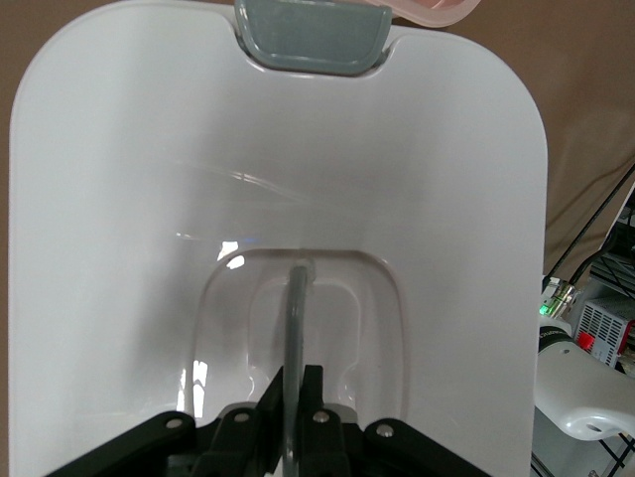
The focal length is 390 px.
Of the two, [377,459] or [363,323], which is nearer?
[377,459]

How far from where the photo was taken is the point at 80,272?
0.525 ft

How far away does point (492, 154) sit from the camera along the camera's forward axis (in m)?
0.17

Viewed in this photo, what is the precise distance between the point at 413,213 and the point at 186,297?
11.4 centimetres

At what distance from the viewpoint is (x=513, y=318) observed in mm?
189

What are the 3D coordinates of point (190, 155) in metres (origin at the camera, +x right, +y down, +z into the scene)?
(-0.057, -0.038, 0.169)

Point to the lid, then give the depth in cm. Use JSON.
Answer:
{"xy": [118, 199], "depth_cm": 16.5}

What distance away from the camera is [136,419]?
17.1cm

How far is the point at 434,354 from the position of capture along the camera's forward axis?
189 mm

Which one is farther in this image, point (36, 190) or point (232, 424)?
point (36, 190)

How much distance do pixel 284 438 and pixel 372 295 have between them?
0.275 ft

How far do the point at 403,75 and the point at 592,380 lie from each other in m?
0.51

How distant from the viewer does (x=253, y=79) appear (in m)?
0.16

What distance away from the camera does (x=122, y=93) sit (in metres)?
0.15

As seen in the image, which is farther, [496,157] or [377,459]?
[496,157]

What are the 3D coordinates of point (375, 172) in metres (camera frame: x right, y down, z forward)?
(0.025, -0.033, 0.178)

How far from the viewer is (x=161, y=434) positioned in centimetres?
10.6

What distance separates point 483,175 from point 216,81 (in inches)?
4.92
